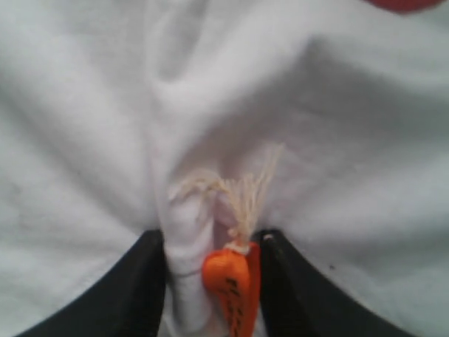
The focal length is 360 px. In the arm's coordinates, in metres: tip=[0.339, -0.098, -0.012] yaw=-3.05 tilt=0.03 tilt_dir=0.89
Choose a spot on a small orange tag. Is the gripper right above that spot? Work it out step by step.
Small orange tag: pixel (230, 291)
Going straight down, the gripper lands at: (216, 258)
Offset right in the image ~ 0.004 m
Offset up in the image ~ 0.001 m
Image right, in the arm's axes = (cos(yaw), sin(yaw)) = (cos(-3.05), sin(-3.05)) = (-0.996, -0.091)
Image up, in the arm's axes = (-sin(yaw), cos(yaw)) = (0.091, -0.996)
Move = offset right * image right + offset up * image up = 0.004 * (-0.996, -0.091) + 0.001 * (0.091, -0.996) = (-0.004, -0.001) m
Goal = tip + move = (0.339, -0.098) + (-0.004, -0.001) = (0.335, -0.099) m
Length of the move = sqrt((-0.004)**2 + (-0.001)**2) = 0.004 m
Lined up (within 0.02 m)? 0.004 < 0.02, so yes
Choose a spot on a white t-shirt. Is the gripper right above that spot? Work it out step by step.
White t-shirt: pixel (73, 132)
Going straight down, the gripper lands at: (216, 258)
Offset right in the image ~ -0.042 m
Offset up in the image ~ 0.042 m
Image right, in the arm's axes = (cos(yaw), sin(yaw)) = (cos(-3.05), sin(-3.05)) = (-0.996, -0.091)
Image up, in the arm's axes = (-sin(yaw), cos(yaw)) = (0.091, -0.996)
Move = offset right * image right + offset up * image up = -0.042 * (-0.996, -0.091) + 0.042 * (0.091, -0.996) = (0.046, -0.038) m
Goal = tip + move = (0.339, -0.098) + (0.046, -0.038) = (0.385, -0.136) m
Length of the move = sqrt(0.046**2 + (-0.038)**2) = 0.060 m
Lined up (within 0.02 m)? 0.060 >= 0.02, so no
